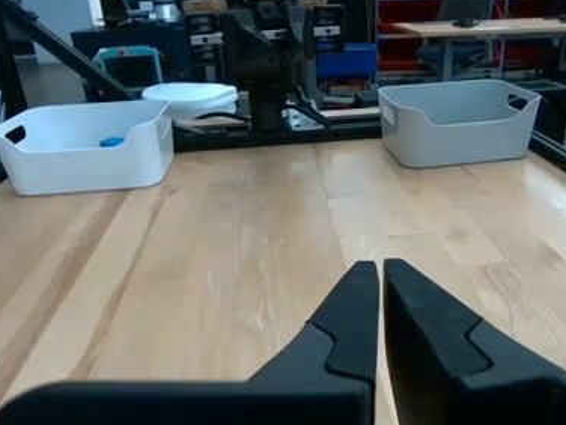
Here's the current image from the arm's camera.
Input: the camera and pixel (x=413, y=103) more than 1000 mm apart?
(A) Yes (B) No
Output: (B) No
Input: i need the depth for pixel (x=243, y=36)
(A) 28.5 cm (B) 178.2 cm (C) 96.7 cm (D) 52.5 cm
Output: (D) 52.5 cm
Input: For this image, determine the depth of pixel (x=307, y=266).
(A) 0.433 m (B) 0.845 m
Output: (A) 0.433 m
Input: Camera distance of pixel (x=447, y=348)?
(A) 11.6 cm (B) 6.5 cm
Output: (B) 6.5 cm
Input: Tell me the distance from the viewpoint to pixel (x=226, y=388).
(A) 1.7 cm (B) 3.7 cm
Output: (B) 3.7 cm
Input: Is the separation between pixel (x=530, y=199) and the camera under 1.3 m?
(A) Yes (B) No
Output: (A) Yes
